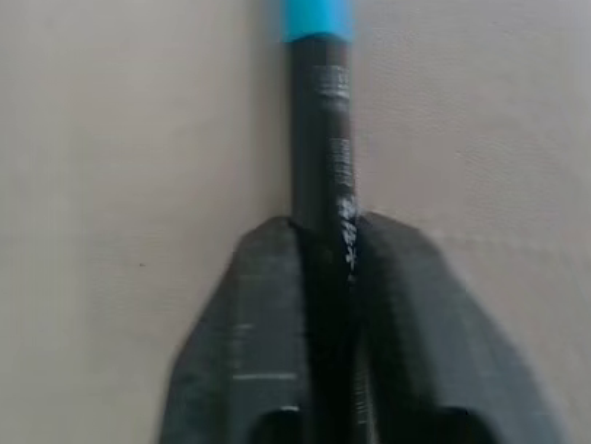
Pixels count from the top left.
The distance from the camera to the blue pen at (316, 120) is 0.098 meters.
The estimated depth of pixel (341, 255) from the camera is 0.091 meters.
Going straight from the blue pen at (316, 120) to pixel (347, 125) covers 0.006 meters.
